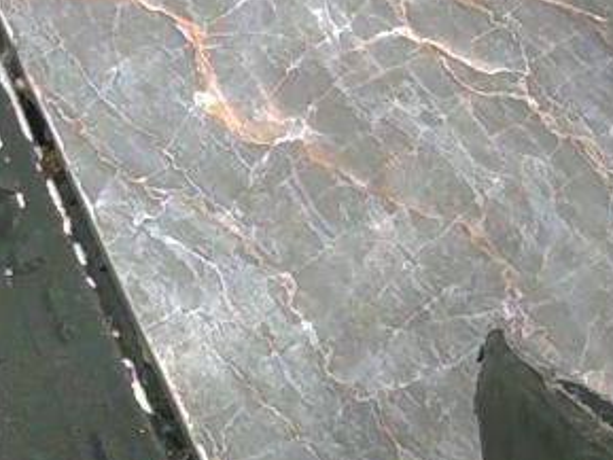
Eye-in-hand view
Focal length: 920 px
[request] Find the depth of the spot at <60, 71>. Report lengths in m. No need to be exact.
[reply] 0.26m.
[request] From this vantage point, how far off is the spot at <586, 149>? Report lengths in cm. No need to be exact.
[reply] 27cm.
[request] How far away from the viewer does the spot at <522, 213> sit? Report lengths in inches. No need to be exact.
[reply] 10in.
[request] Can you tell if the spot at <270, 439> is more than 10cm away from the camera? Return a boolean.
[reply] True
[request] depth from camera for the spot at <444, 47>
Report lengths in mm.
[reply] 280mm.
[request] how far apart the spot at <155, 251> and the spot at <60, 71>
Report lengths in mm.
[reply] 63mm.
